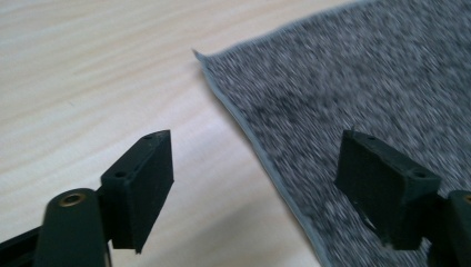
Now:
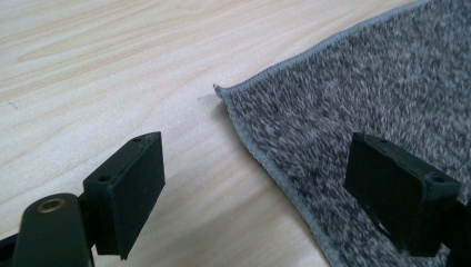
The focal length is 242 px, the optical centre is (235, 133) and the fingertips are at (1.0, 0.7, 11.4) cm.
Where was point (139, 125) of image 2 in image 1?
[155, 115]
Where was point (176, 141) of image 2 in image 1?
[182, 128]
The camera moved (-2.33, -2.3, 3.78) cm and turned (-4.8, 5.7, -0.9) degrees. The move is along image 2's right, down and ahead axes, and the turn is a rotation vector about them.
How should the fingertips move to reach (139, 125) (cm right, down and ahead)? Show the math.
Same point in image 1: (155, 115)
Lens distortion: small
Without the rotation = (155, 115) rotated by (4.8, -5.7, 0.9) degrees = (127, 92)
Shift in y = 92 - 125 = -33 px
Pixels from centre = 92 - 133 = -41 px
Depth = (focal length * move down - pixels from centre * move ahead) / shift = (242 * (-2.3) - (-41) * 3.78) / (-33) = (-556.6 - (-154.98)) / (-33) = -401.62 / (-33) = 12.2 cm
Right of the camera = (x - centre x) * depth / focal length = (139 - 235) * 12.2 / 242 = -4.8 cm
Down from the camera = (y - centre y) * depth / focal length = (125 - 133) * 12.2 / 242 = -0.4 cm
Offset = (right, down, depth) - fingertips = (-4.8, -0.4, 12.2) - (1.0, 0.7, 11.4) = (-5.8, -1.1, 0.8) cm
Would the fingertips close on that exact spot? no
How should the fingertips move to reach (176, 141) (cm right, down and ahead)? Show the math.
Same point in image 1: (182, 128)
Lens distortion: small
Without the rotation = (182, 128) rotated by (4.8, -5.7, 0.9) degrees = (156, 106)
Shift in y = 106 - 141 = -35 px
Pixels from centre = 106 - 133 = -27 px
Depth = (focal length * move down - pixels from centre * move ahead) / shift = (242 * (-2.3) - (-27) * 3.78) / (-35) = (-556.6 - (-102.06)) / (-35) = -454.54 / (-35) = 13.0 cm
Right of the camera = (x - centre x) * depth / focal length = (176 - 235) * 13.0 / 242 = -3.2 cm
Down from the camera = (y - centre y) * depth / focal length = (141 - 133) * 13.0 / 242 = 0.4 cm
Offset = (right, down, depth) - fingertips = (-3.2, 0.4, 13.0) - (1.0, 0.7, 11.4) = (-4.2, -0.3, 1.6) cm
Would the fingertips close on that exact spot? no
